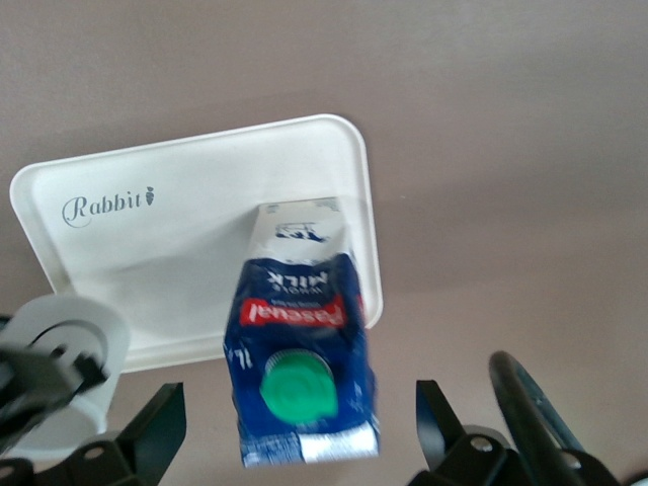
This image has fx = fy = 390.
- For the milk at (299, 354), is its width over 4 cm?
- yes
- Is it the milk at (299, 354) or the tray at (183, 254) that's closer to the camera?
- the milk
